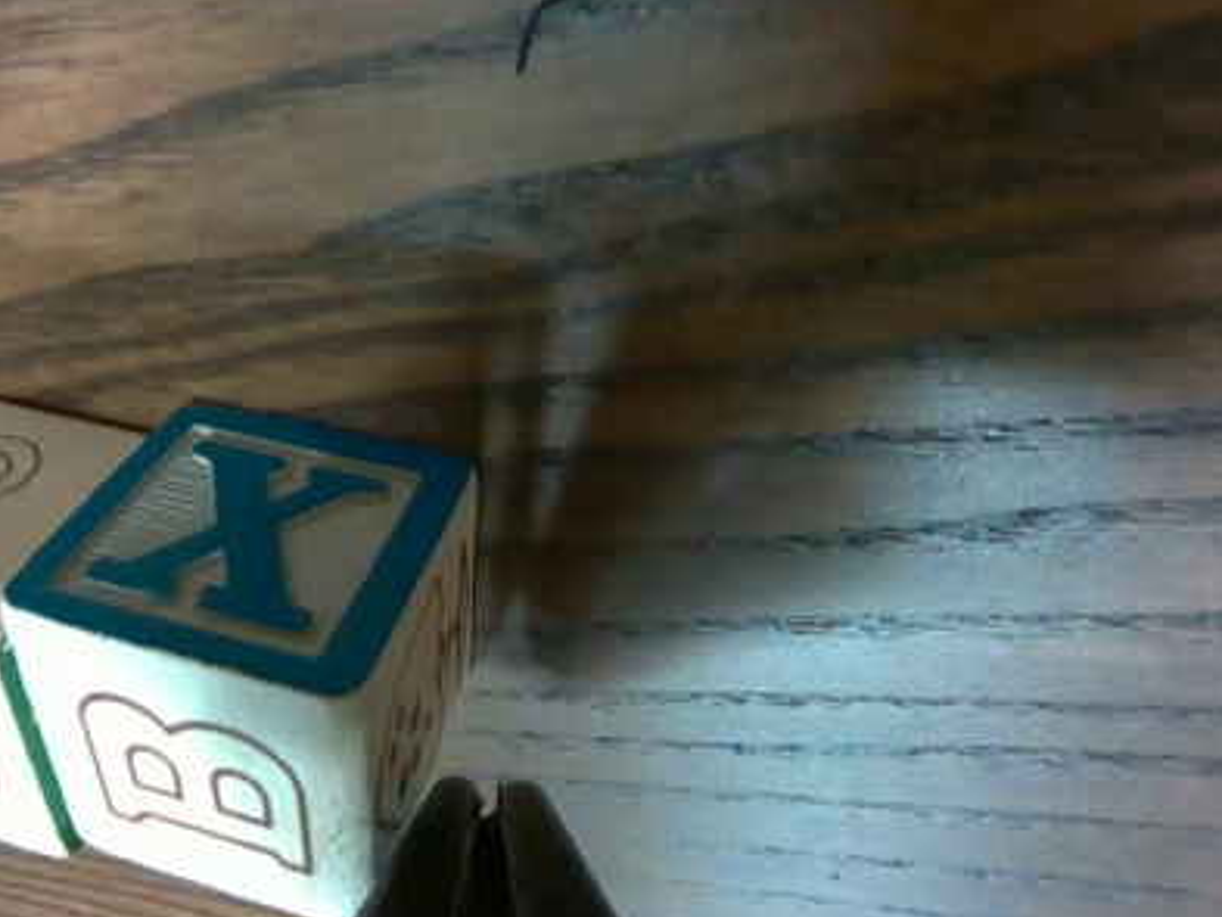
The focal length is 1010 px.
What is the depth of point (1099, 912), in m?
0.10
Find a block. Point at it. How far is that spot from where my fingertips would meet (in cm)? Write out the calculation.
Where the fingertips would meet: at (480, 835), depth ≈ 9.5 cm
Block: at (237, 607), depth ≈ 7.9 cm
Forward = object depth - fingertip depth = 7.9 - 9.5 = -1.6 cm
Right of the fingertips ≈ -1.9 cm
Down from the fingertips ≈ -2.4 cm
Straight-line distance = √(forward² + right² + down²) = √((-1.6)² + (-1.9)² + (-2.4)²) = 3.5 cm
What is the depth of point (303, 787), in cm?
7.8
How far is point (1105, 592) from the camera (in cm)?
8.1
